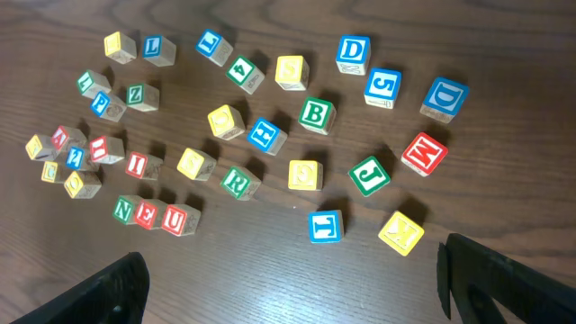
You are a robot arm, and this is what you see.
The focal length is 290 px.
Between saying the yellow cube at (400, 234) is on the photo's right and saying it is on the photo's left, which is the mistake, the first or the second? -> The second.
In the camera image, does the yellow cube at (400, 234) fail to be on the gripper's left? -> Yes.
